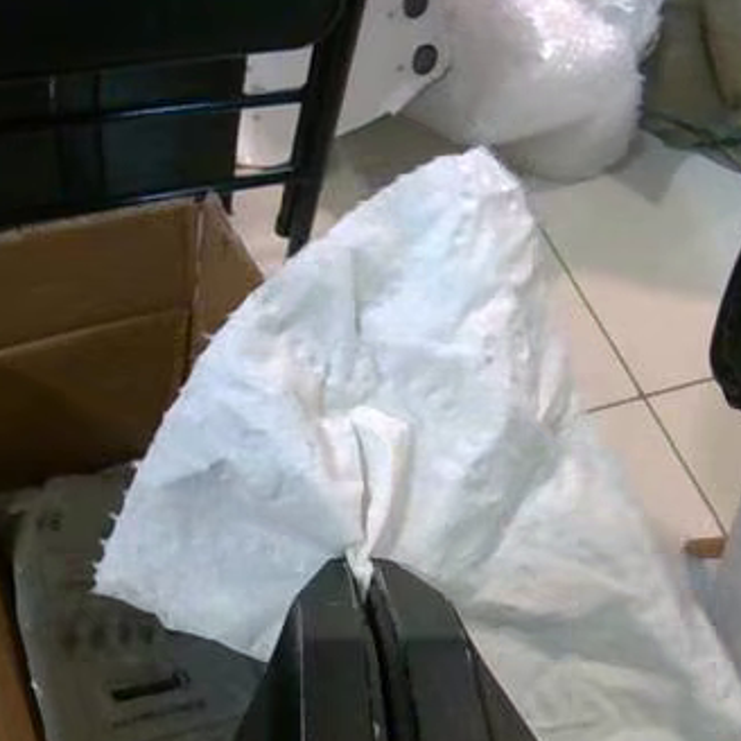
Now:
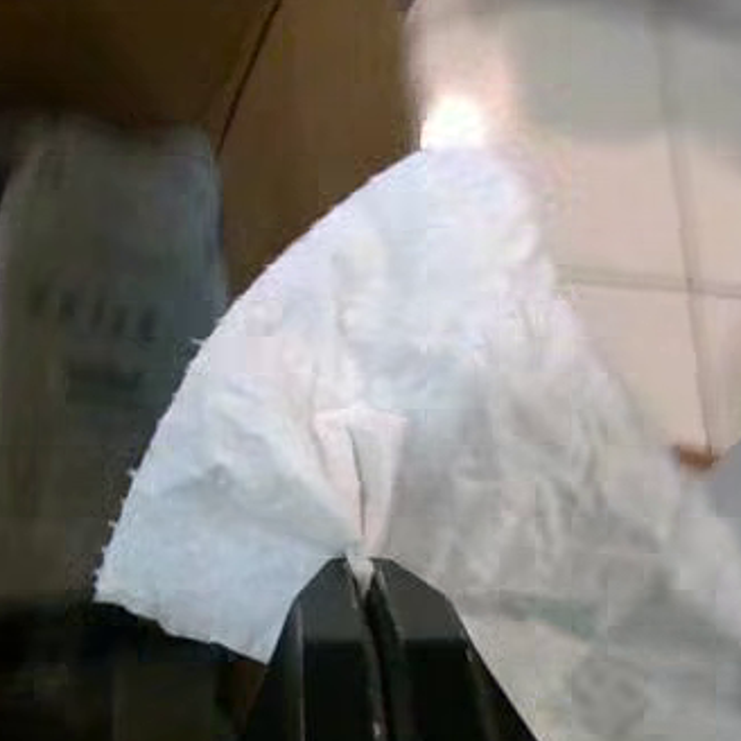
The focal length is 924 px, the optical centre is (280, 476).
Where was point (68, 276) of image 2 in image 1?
[89, 599]
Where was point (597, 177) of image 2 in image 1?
hidden
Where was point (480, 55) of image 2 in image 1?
hidden
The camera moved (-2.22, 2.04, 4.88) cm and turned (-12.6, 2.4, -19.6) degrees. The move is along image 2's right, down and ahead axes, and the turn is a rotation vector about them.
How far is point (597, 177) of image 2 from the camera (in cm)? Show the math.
Same point in image 1: hidden, so can't triangulate
Depth by eye ≈ 89.7 cm
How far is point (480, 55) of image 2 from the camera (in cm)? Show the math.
Same point in image 1: hidden, so can't triangulate
Depth by eye ≈ 88.6 cm
